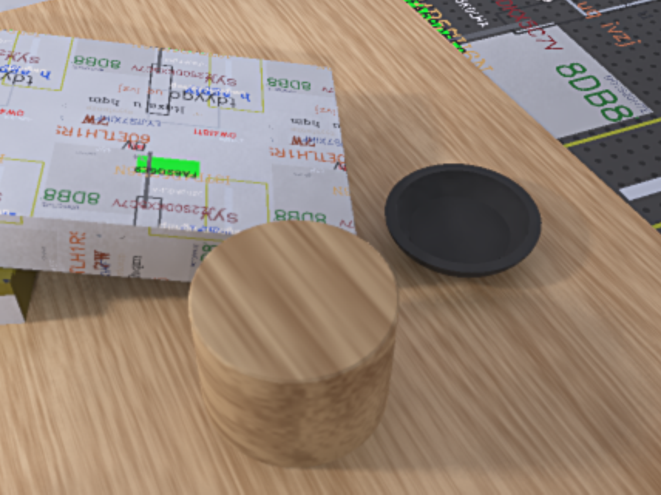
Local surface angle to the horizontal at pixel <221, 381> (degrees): 90
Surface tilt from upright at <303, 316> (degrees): 90
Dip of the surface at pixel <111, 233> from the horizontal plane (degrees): 90
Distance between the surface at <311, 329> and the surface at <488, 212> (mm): 125
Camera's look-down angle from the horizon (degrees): 47
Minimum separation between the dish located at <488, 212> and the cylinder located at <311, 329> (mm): 33
